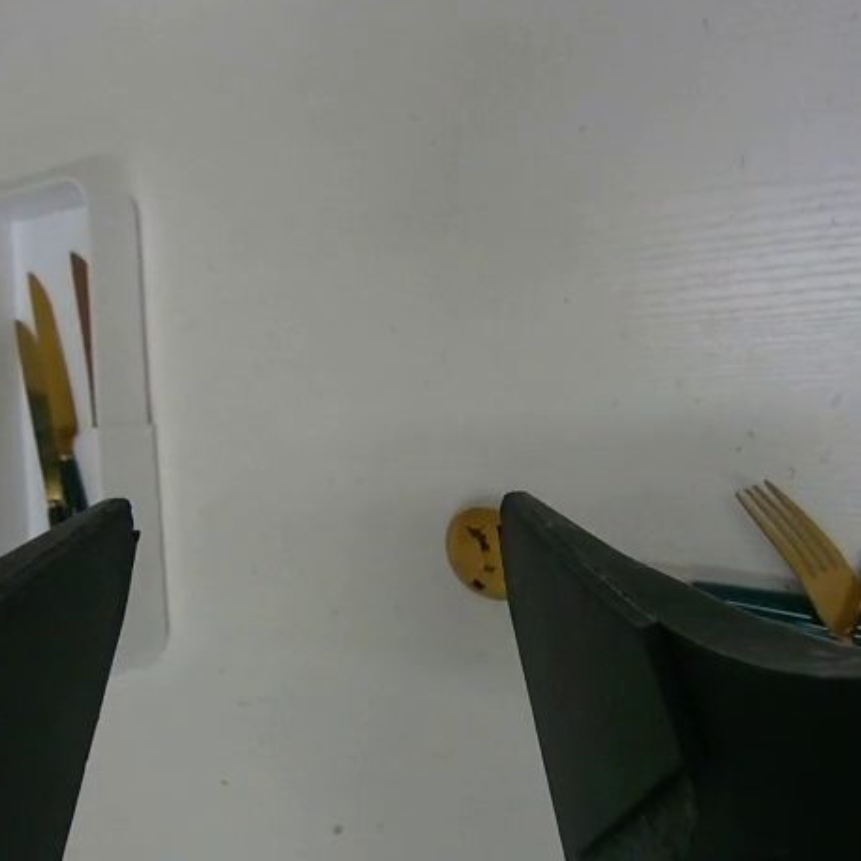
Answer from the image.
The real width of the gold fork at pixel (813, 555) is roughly 17 millimeters.
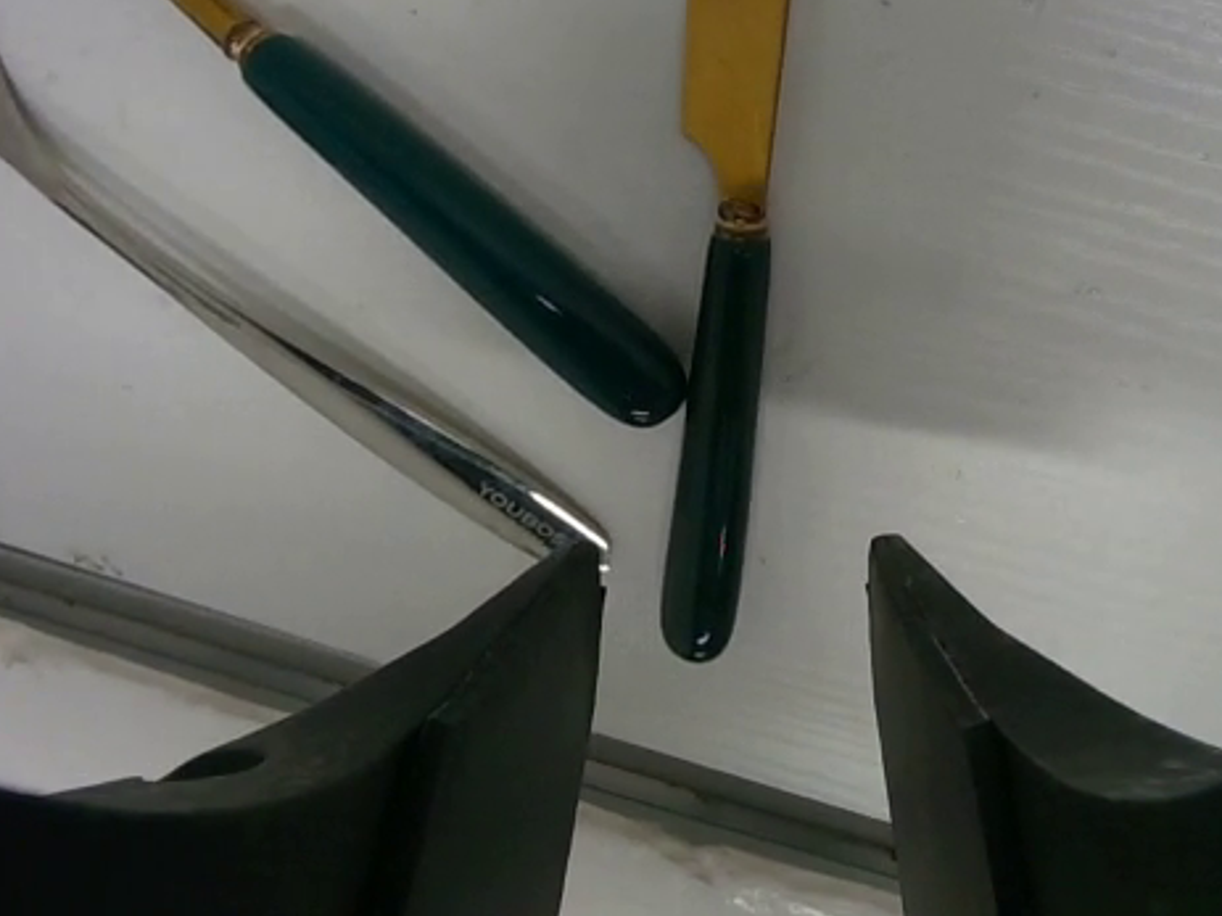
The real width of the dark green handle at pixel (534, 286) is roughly 14 millimeters.
